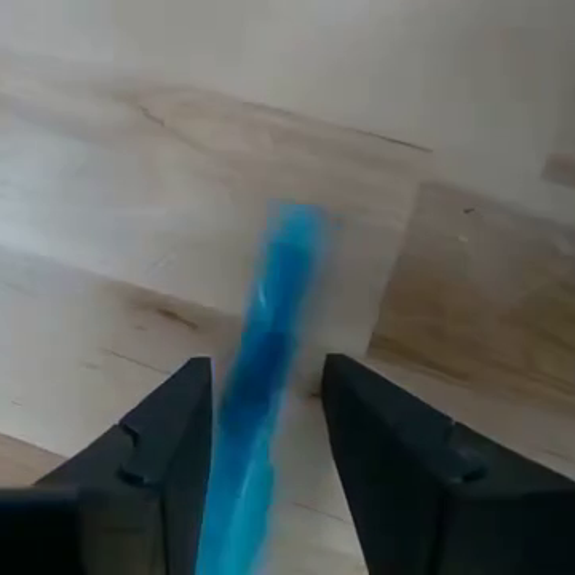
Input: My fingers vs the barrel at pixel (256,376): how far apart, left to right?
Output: Left 4 mm.
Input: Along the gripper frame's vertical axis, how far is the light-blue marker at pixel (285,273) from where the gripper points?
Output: Up 22 mm.
